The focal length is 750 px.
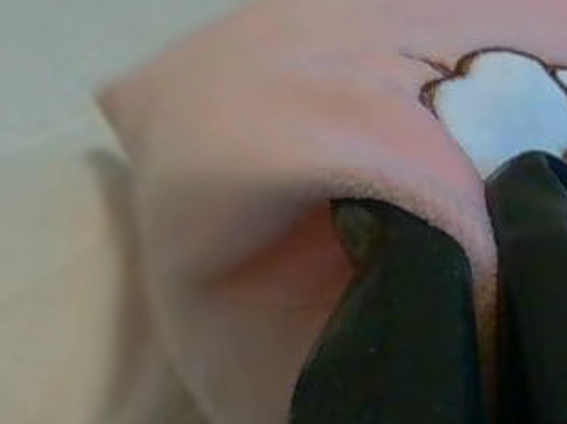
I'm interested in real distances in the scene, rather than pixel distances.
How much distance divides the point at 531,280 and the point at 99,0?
0.591 metres

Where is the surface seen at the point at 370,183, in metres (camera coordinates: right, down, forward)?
(0.010, -0.003, 0.082)

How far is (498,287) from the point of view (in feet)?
0.236

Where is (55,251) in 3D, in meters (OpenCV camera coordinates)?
(-0.101, 0.017, 0.361)

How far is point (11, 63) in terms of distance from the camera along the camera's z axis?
0.500 metres

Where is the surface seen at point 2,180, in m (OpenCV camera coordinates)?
(-0.137, -0.017, 0.397)

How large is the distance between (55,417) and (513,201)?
0.815 feet

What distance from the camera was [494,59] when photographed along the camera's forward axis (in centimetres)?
14.2

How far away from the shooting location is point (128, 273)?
357 millimetres

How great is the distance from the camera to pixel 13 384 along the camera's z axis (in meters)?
0.301

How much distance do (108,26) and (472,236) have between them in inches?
21.17

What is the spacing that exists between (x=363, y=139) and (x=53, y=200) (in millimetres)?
323

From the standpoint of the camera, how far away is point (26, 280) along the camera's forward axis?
0.344 metres

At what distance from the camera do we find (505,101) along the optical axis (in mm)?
127

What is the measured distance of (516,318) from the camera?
2.60 inches

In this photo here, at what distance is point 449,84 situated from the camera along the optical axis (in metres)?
0.131
